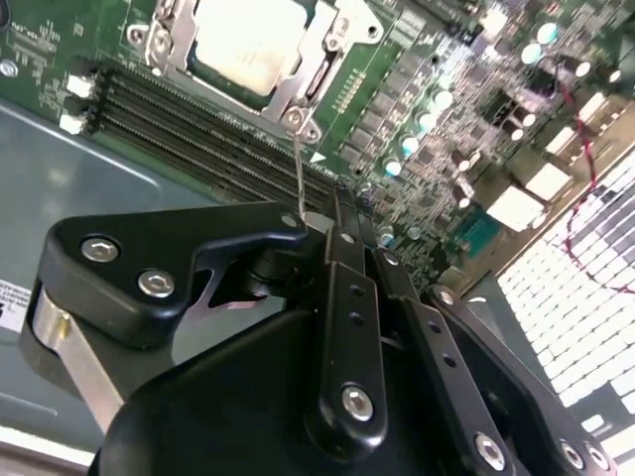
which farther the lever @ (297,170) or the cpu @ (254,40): the lever
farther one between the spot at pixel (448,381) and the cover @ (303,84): the cover @ (303,84)
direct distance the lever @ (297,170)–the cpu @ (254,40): 7 cm
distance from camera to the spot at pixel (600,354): 14 cm
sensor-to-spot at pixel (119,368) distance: 7 cm
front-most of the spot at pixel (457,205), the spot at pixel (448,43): the spot at pixel (448,43)
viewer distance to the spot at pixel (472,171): 21 cm
